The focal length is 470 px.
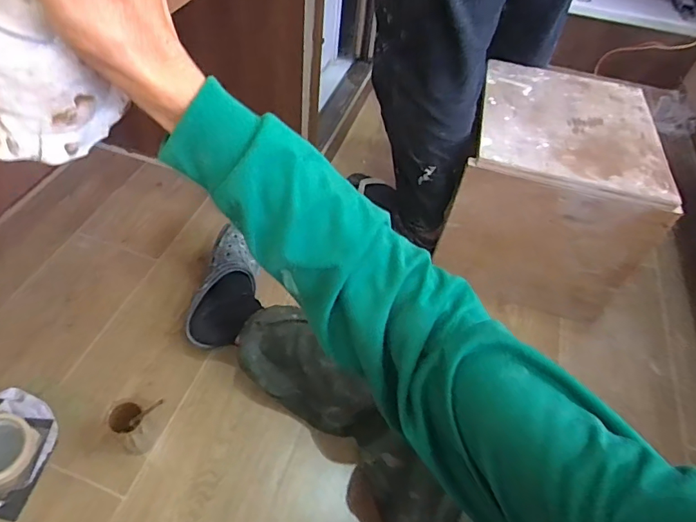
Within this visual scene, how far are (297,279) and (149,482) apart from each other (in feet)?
1.84

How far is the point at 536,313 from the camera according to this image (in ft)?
3.20

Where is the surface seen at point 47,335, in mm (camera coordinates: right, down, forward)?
(-560, 137, 841)

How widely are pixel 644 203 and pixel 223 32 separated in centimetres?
79.0

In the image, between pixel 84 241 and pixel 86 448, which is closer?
pixel 86 448

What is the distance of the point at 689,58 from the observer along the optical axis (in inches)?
48.81

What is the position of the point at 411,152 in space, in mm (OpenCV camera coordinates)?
(112, -198, 847)

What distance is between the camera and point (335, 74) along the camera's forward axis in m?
1.30

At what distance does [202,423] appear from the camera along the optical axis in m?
0.75

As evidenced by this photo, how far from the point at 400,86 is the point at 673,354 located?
2.377 ft

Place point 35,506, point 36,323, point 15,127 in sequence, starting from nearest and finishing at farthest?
point 15,127
point 35,506
point 36,323

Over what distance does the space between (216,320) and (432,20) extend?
0.59 m

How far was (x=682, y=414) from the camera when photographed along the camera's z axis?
86.6cm

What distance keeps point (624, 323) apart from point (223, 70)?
3.103 ft

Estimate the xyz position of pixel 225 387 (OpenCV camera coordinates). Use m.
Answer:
(-0.211, 0.213, 0.790)

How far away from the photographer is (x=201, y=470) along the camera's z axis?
703 mm

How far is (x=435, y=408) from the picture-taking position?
30.6 centimetres

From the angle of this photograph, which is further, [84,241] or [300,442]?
[84,241]

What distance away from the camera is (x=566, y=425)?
25.8 cm

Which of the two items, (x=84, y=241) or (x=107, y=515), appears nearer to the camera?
(x=107, y=515)

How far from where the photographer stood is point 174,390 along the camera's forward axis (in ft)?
2.56

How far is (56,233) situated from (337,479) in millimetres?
772

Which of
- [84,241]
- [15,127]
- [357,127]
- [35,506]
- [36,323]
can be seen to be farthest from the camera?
[357,127]
